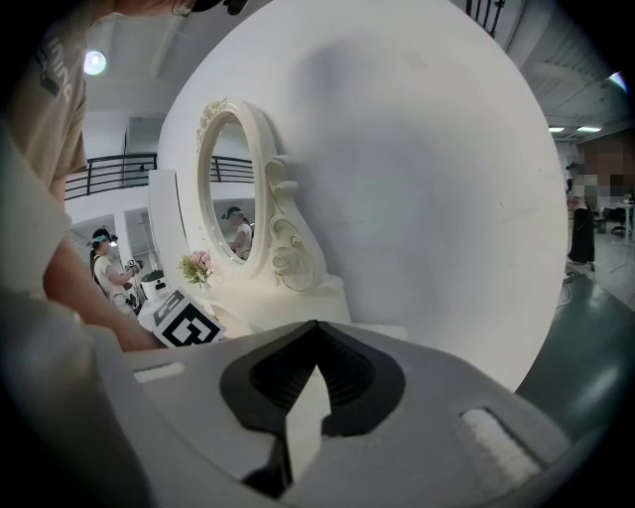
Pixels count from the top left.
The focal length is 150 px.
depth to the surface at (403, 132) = 8 in.
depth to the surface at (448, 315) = 9 in.
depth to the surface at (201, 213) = 22 in.
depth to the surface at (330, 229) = 13 in.
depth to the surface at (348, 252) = 13 in.
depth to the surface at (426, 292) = 10 in.
